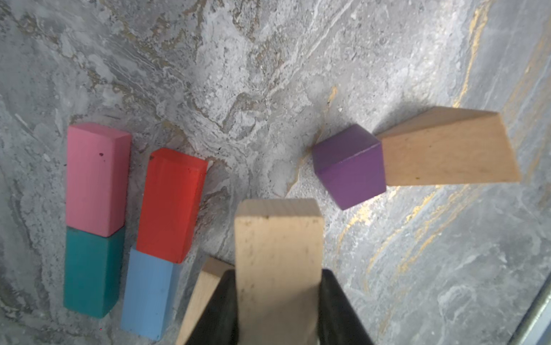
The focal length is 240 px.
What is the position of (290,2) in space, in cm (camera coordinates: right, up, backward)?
(0.8, 8.1, -11.5)

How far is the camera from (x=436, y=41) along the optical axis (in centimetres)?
11.4

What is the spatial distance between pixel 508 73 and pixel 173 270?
212 mm

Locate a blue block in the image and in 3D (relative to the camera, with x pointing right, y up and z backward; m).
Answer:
(147, 294), at (-0.081, -0.072, -0.163)

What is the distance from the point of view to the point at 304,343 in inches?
3.61

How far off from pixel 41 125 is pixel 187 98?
9.8 cm

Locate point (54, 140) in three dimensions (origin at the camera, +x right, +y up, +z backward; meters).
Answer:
(-0.139, 0.020, -0.154)

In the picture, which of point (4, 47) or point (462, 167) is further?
point (4, 47)

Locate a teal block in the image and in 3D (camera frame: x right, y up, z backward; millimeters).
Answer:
(90, 272), at (-118, -58, -163)

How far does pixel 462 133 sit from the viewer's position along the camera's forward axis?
0.096 m

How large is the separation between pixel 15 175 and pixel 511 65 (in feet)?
0.986

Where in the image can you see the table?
[239,37]

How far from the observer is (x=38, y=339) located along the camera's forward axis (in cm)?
21.0

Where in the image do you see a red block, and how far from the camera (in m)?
(170, 205), 0.141 m

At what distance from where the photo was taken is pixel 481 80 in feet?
0.384

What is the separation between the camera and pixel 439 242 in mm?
147

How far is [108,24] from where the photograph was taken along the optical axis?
0.128 metres

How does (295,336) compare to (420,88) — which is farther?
(420,88)

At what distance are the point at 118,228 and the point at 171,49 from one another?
0.111 metres

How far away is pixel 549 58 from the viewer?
111mm

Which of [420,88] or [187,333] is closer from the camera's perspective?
[420,88]

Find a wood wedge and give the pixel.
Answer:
(445,148)

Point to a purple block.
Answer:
(351, 165)
